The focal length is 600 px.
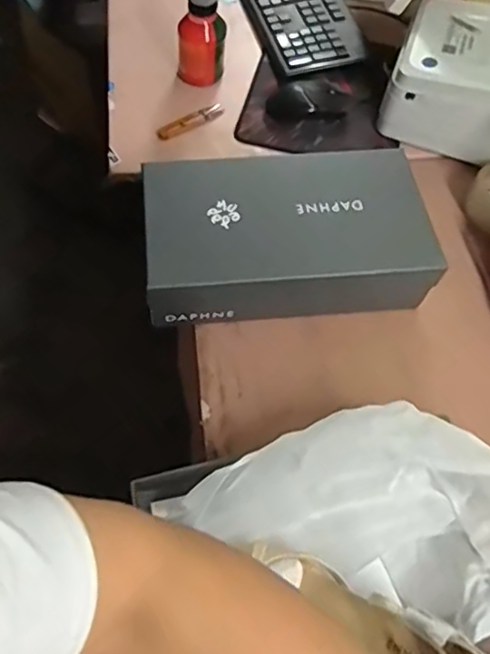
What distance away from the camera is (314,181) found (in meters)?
0.634

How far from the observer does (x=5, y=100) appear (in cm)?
160.3

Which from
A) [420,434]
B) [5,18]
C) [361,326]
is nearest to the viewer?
[420,434]

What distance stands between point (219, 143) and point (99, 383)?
81.4 centimetres

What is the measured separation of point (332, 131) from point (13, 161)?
1150 mm

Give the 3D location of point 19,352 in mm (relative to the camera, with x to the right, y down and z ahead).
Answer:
(-539, 56, 1424)

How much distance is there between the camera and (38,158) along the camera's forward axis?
1630 mm

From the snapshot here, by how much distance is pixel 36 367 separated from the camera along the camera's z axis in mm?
1421

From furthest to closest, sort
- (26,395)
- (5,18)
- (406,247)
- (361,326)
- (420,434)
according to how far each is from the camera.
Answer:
(5,18) > (26,395) > (361,326) > (406,247) > (420,434)

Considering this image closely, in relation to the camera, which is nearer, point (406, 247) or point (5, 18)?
point (406, 247)

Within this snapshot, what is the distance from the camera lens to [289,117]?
2.625 feet

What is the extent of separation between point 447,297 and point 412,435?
23.8 centimetres

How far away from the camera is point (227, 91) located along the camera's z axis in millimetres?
823

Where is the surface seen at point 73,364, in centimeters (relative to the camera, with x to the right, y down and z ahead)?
(-40.9, 8.2, 143.0)

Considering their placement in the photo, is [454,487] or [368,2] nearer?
[454,487]

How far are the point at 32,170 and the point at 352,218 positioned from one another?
4.177 feet

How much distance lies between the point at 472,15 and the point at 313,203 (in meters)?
0.360

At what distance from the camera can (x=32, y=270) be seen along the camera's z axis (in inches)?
60.75

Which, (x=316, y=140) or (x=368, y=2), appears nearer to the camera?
(x=316, y=140)

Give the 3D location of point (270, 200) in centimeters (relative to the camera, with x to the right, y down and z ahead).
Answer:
(2.7, -13.6, 62.9)

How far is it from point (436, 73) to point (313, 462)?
1.551 feet

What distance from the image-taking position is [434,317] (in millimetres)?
694

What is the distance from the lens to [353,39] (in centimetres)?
85.5
